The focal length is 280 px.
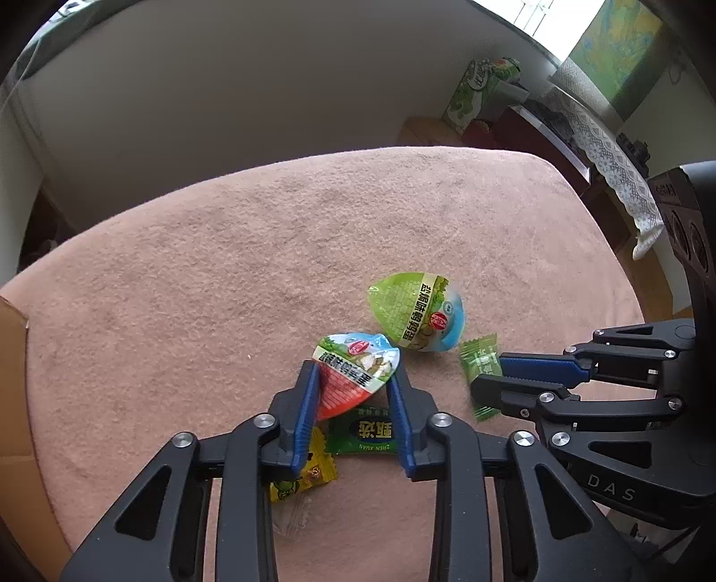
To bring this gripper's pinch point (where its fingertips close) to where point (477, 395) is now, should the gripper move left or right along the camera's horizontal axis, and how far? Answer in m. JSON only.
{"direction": "right", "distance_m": 0.067}

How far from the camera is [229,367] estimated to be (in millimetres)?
117

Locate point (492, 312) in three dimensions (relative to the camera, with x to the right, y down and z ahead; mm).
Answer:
(90, 9, 161)

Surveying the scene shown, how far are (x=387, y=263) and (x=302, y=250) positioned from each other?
0.048 m

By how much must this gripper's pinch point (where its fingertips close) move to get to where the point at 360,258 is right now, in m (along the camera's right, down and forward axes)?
(0.004, -0.057, 0.023)

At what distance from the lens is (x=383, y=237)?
16.3 centimetres

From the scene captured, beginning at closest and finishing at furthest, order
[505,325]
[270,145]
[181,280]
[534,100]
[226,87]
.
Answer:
[181,280] → [505,325] → [226,87] → [270,145] → [534,100]

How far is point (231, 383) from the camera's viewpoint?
115 millimetres

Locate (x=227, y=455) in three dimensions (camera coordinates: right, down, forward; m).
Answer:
(-0.034, 0.043, 0.061)

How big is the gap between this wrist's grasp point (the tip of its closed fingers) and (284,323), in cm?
4.0

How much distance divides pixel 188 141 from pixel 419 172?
53.7 centimetres

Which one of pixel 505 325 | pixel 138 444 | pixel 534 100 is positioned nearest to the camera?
pixel 138 444

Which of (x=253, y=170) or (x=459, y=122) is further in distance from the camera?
(x=459, y=122)

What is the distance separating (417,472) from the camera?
0.217 feet

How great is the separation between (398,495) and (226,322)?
121 mm

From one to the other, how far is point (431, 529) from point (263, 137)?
2.351 feet

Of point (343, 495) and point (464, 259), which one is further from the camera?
point (464, 259)

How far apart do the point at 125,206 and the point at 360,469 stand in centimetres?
75.0

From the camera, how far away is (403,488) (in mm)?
111

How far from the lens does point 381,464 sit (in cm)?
11.4

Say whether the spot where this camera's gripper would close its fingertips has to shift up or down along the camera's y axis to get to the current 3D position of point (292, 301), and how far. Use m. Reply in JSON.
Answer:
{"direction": "up", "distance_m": 0.033}

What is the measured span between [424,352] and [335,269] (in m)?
0.065

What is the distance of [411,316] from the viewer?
0.129 m

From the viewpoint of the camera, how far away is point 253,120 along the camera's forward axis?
1.606 feet

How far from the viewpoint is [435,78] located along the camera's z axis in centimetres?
54.5

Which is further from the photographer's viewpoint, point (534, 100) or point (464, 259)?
point (534, 100)

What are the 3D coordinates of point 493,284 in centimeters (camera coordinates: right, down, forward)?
(9.6, -0.9, 17.0)
